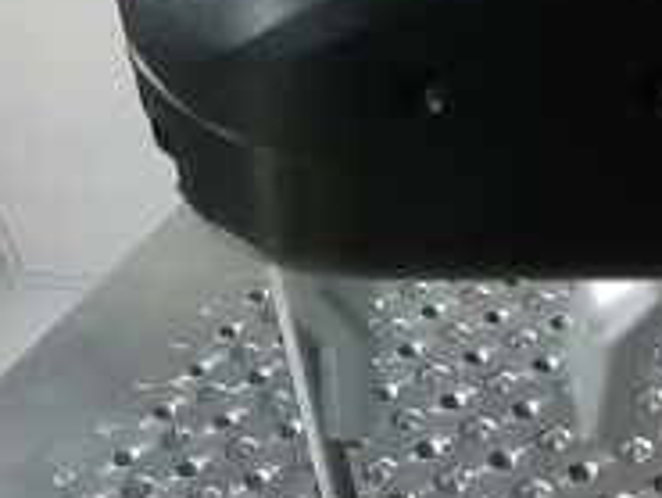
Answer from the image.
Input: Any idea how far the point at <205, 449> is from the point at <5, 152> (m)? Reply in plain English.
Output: The 3D distance between the point at <205, 449> and the point at <5, 152> comes to 1.492 meters.
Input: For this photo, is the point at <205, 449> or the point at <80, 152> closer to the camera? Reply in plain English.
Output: In the depth comparison of the point at <205, 449> and the point at <80, 152>, the closer one is the point at <205, 449>.
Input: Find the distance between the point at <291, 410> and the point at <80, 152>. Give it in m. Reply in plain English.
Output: From the point at <291, 410> to the point at <80, 152> it is 1.398 meters.
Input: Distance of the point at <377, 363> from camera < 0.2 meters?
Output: No.
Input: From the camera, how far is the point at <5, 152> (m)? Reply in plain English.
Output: The distance from the camera to the point at <5, 152> is 1.698 meters.
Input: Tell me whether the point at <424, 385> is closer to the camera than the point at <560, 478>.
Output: No.
